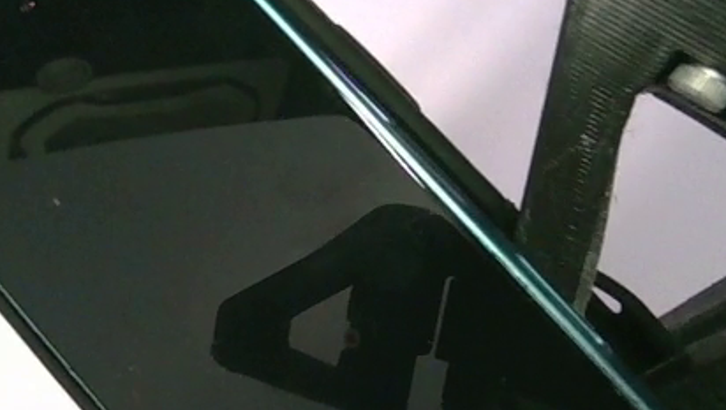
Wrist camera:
> What's the camera's distance to the surface at (x=693, y=356), in inches? Leave out the unit.
4.3
> What's the length of the vector from the surface at (x=328, y=333) to the surface at (x=693, y=356), in inches? Leave out the unit.
2.0
> How far away from the viewer does the surface at (x=696, y=111) sit, in inches? Leave out the unit.
3.7
> Which is the more distant of the surface at (x=328, y=333) and the surface at (x=658, y=240)?
surface at (x=658, y=240)
> what depth is the surface at (x=513, y=240) at
Report lengths in inches. Leave out the unit.
4.2
